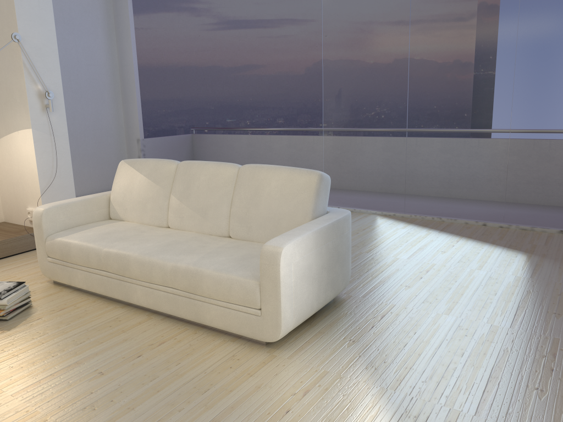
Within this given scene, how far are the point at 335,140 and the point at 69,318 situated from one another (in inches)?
140

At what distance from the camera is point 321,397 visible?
2114 millimetres

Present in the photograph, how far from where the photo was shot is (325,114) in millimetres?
5598

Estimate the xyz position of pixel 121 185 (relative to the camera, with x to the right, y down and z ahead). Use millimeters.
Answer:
(-1265, -202, 3847)

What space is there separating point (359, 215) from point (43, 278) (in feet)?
10.6

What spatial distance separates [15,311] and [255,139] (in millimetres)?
4994

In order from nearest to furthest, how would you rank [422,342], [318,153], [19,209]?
[422,342]
[19,209]
[318,153]

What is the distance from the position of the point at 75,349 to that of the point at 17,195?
2654 mm

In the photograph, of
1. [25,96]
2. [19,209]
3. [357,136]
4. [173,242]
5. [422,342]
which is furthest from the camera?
[357,136]

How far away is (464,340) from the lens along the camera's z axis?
258cm

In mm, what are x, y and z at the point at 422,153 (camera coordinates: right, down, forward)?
(1469, -604, 5077)

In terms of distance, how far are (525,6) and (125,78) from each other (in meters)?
5.35

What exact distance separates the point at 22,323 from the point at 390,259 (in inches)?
104

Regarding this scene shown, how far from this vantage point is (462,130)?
4.82 m

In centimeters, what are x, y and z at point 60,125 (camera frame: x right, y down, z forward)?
(-206, -80, 453)

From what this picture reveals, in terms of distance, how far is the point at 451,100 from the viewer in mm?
4824

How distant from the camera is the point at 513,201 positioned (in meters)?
4.69

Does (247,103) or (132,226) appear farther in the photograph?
(247,103)

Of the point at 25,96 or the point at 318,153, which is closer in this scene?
the point at 25,96

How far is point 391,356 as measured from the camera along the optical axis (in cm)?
244

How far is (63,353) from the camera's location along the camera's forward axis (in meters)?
2.56

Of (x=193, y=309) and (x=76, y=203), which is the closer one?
(x=193, y=309)

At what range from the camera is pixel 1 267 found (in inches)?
157
